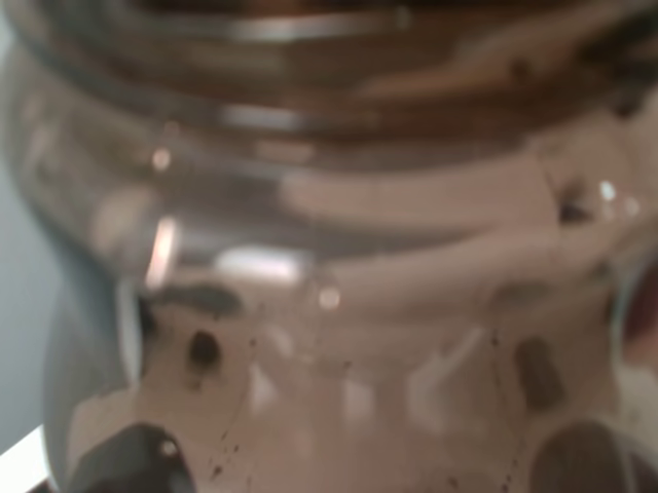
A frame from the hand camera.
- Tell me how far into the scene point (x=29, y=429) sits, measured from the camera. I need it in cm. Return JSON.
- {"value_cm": 22.8}
